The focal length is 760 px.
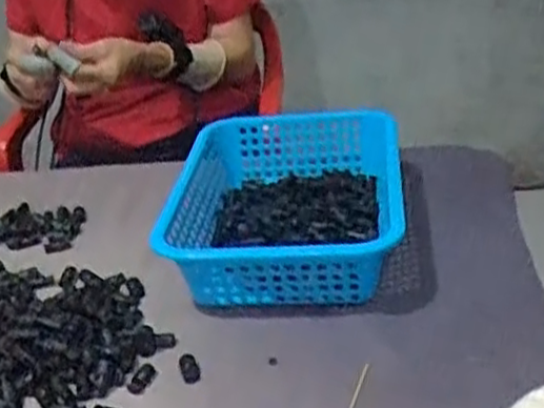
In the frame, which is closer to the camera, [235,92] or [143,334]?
[143,334]

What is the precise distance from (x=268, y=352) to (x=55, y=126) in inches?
27.33

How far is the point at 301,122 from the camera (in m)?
0.856

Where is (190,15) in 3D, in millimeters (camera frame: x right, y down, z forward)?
(-126, -295, 1183)

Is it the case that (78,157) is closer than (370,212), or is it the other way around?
(370,212)

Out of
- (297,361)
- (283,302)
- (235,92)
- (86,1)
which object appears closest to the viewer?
(297,361)

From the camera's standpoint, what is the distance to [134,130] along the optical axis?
1148mm

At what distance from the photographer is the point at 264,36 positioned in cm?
122.0

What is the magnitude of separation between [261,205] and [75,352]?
249 mm

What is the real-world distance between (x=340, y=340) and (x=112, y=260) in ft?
0.897

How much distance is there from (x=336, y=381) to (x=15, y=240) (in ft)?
1.421

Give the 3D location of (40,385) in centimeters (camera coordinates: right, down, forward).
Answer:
(-18.7, 14.7, 61.4)

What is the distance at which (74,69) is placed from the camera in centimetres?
95.0

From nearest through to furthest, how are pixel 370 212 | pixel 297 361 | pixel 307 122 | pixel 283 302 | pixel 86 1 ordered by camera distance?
pixel 297 361
pixel 283 302
pixel 370 212
pixel 307 122
pixel 86 1

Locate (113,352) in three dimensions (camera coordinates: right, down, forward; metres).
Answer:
(-0.133, 0.125, 0.637)

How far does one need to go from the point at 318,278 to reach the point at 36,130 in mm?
706

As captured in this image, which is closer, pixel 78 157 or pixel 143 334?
pixel 143 334

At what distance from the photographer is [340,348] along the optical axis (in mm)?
621

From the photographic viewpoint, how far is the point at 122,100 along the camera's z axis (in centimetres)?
110.7

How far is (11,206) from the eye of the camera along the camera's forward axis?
882mm

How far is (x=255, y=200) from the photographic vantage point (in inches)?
31.27

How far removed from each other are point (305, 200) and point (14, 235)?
0.330 metres

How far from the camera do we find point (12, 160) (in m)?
1.212
